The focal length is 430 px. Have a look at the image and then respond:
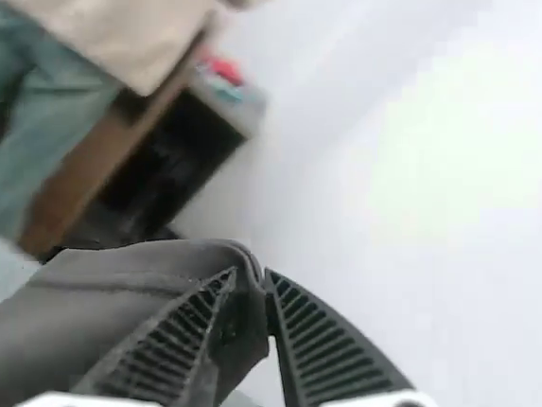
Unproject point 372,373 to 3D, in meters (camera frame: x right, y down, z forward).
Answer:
(0.020, 0.034, 0.086)

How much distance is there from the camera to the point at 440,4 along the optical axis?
1.07 metres

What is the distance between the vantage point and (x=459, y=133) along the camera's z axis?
3.136 feet

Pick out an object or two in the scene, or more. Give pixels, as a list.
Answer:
- dark grey shirt (101, 313)

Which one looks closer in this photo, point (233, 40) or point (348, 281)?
point (348, 281)

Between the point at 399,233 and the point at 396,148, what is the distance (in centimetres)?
20.9

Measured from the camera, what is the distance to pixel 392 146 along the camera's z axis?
104.0 centimetres

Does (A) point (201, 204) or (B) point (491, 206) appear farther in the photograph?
(A) point (201, 204)

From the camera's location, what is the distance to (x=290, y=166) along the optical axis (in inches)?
47.06

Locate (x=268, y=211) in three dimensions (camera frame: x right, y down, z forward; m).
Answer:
(-0.008, 0.023, 1.199)

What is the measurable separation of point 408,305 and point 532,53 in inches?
23.61

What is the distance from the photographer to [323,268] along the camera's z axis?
41.77 inches

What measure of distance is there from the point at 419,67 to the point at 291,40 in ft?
1.42

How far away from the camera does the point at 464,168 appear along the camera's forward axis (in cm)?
93.0

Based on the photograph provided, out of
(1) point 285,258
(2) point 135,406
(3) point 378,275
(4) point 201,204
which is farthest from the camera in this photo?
(4) point 201,204

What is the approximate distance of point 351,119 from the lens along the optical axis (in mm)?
1126

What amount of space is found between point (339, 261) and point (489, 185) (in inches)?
14.60

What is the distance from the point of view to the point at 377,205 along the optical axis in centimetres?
102.1
